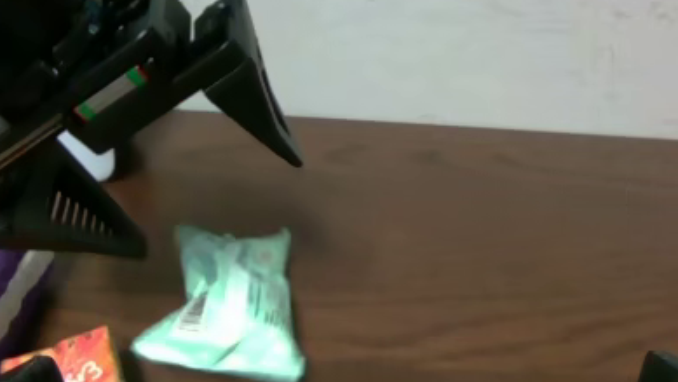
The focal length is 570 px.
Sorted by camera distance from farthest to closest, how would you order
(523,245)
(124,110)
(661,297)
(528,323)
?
(523,245) → (661,297) → (528,323) → (124,110)

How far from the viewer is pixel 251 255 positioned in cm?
35.1

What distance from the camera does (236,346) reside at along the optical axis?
11.40 inches

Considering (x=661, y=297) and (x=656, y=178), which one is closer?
(x=661, y=297)

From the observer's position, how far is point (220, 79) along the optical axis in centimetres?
19.4

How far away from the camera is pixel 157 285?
363 mm

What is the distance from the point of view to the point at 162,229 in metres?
0.419

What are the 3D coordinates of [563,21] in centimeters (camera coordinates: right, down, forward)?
(22.1, -16.6, 55.5)

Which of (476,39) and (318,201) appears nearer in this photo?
(318,201)

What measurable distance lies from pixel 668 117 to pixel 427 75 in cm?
26.7

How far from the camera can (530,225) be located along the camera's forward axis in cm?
45.1

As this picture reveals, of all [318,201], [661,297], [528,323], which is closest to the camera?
[528,323]

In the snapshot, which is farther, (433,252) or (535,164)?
(535,164)

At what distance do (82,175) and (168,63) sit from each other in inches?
4.37

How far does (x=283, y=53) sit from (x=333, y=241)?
0.797 ft

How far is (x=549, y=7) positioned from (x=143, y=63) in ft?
1.545

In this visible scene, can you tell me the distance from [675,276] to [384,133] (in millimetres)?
294

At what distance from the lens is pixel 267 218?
0.438m

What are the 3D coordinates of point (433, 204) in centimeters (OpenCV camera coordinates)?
(7.8, 1.2, 47.0)

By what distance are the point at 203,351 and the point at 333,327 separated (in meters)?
0.085

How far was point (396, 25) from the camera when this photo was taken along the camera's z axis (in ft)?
1.837

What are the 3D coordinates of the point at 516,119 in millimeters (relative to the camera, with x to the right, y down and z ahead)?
(191, -77, 608)

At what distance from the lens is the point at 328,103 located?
0.602 m
